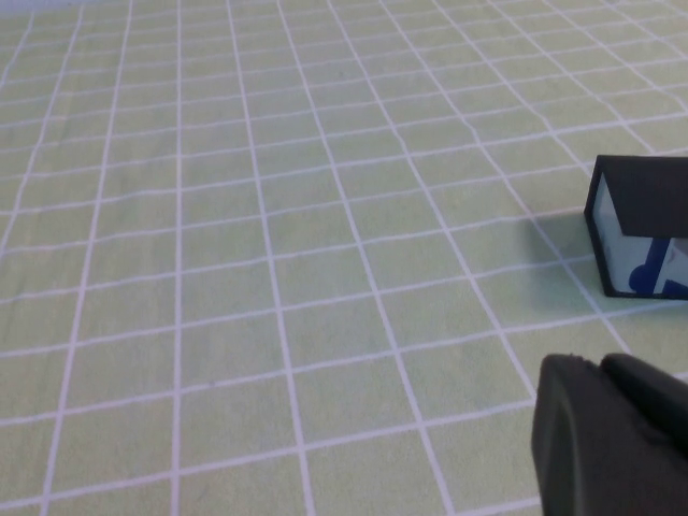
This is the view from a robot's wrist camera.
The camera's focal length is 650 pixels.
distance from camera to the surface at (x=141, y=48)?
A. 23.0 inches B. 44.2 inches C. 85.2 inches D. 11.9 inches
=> A.
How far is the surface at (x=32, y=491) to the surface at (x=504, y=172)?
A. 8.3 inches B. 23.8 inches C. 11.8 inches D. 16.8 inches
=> C.
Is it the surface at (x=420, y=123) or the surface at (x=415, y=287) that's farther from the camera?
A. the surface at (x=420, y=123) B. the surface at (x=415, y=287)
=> A.
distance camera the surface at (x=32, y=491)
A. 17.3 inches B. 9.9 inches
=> B.
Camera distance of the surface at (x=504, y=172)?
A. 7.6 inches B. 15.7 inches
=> B.
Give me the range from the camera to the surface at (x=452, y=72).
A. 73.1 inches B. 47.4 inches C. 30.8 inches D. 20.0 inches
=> D.
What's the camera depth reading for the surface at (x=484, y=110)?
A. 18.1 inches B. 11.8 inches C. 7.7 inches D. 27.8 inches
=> A.
